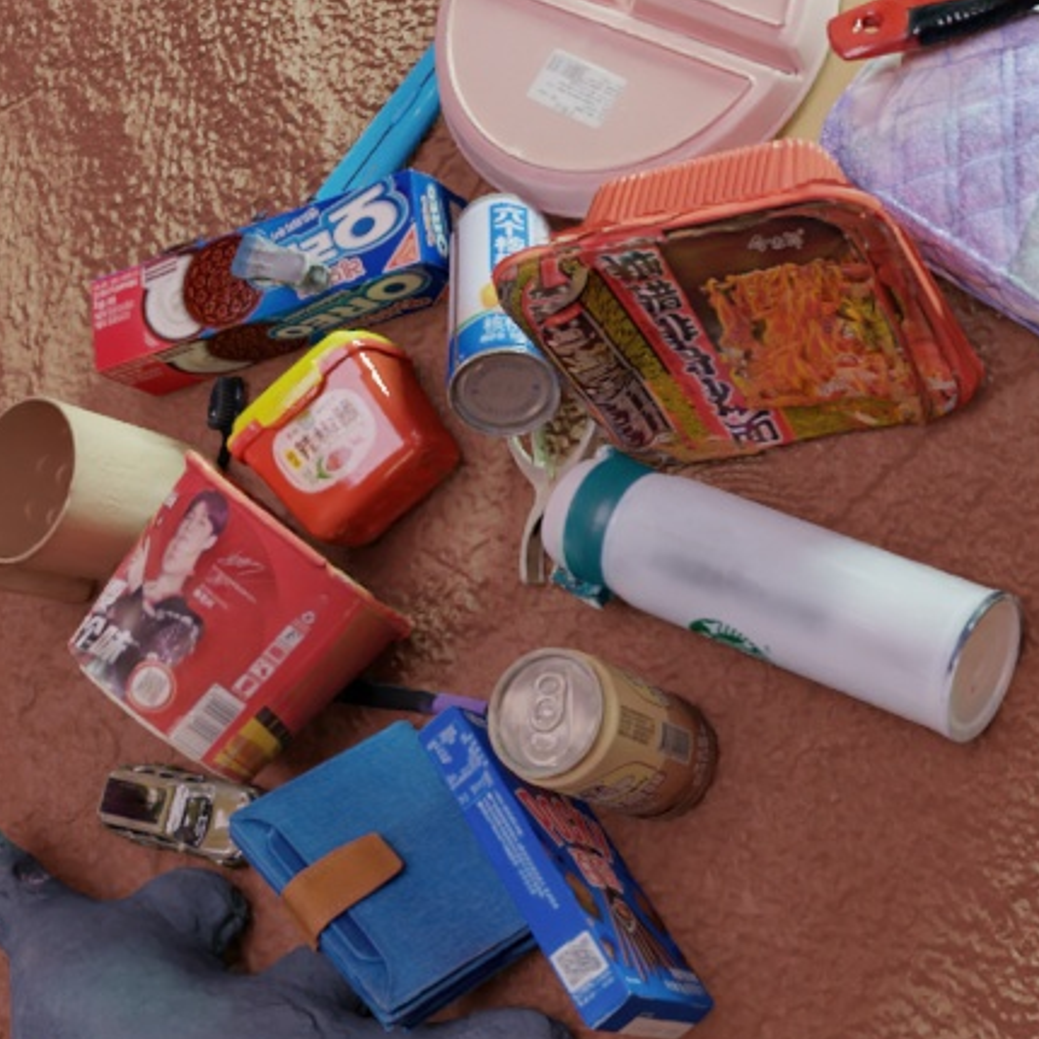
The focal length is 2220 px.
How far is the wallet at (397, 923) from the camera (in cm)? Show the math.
Edges: (312, 768), (448, 1005)
True span across the view ~ 12.4 cm
Apparent span = sqrt((448 - 312)**2 + (1005 - 768)**2) = 273 px
Depth = focal length * true span / apparent span = 2220 * 12.4 / 273 = 100.8 cm
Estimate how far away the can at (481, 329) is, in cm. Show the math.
Edges: (505, 194), (503, 438)
True span across the view ~ 11.9 cm
Apparent span = sqrt((505 - 503)**2 + (438 - 194)**2) = 244 px
Depth = focal length * true span / apparent span = 2220 * 11.9 / 244 = 108.3 cm
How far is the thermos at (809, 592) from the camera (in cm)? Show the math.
Edges: (543, 508), (1012, 680)
True span across the view ~ 22.3 cm
Apparent span = sqrt((1012 - 543)**2 + (680 - 508)**2) = 500 px
Depth = focal length * true span / apparent span = 2220 * 22.3 / 500 = 99.0 cm
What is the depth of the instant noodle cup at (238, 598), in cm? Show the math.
Edges: (184, 455), (408, 634)
True span across the view ~ 13.6 cm
Apparent span = sqrt((408 - 184)**2 + (634 - 455)**2) = 287 px
Depth = focal length * true span / apparent span = 2220 * 13.6 / 287 = 105.2 cm
